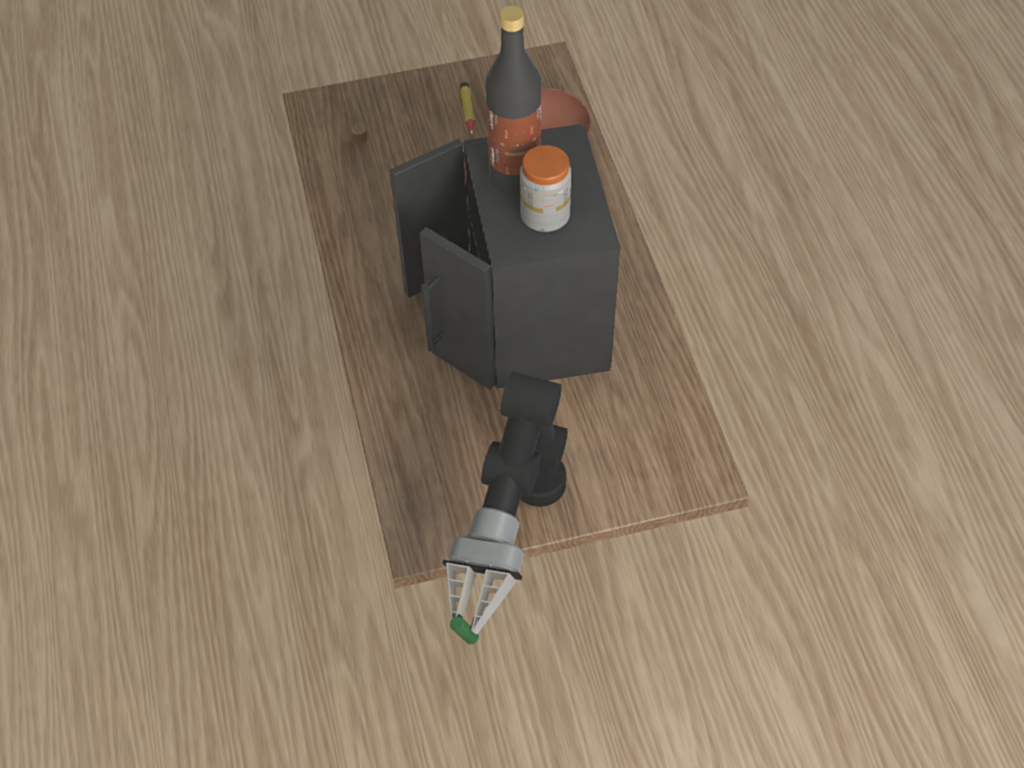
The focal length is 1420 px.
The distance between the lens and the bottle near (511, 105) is 1.92 m.
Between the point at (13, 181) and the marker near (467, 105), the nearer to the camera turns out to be the marker near (467, 105).
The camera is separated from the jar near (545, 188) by 1.94 m.
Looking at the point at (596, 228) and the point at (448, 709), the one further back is the point at (448, 709).
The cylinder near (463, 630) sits 1.82 m from the camera.
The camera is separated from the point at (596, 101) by 3.63 m.
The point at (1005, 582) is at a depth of 2.84 m.
